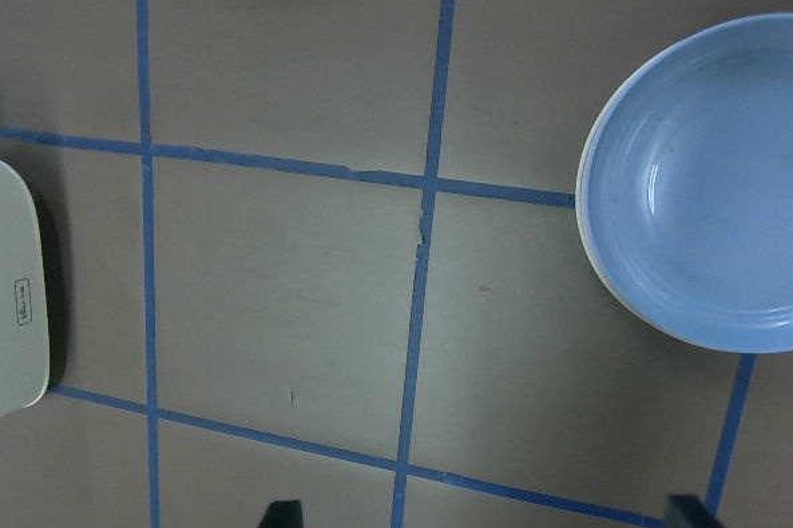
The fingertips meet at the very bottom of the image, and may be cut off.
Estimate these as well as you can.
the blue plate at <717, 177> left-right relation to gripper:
right
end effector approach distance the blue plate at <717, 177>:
261 mm
